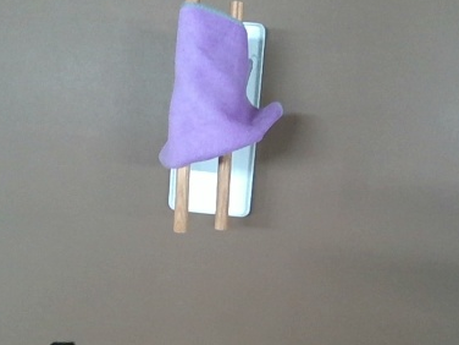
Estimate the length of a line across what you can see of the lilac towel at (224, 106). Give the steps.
Real span ≈ 14.0 cm
Edge pixels: (217, 155), (237, 21)
Span in pixels = √((237 − 217)² + (155 − 21)²) = 135 px
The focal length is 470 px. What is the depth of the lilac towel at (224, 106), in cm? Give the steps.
Distance = focal length × real span ÷ span in pixels = 470 × 14.0 ÷ 135 = 48.7 cm
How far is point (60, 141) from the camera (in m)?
0.62
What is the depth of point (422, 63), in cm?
57.6
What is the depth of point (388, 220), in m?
0.60
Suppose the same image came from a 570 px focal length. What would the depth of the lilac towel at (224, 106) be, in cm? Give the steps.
Distance = focal length × real span ÷ span in pixels = 570 × 14.0 ÷ 135 = 59.1 cm
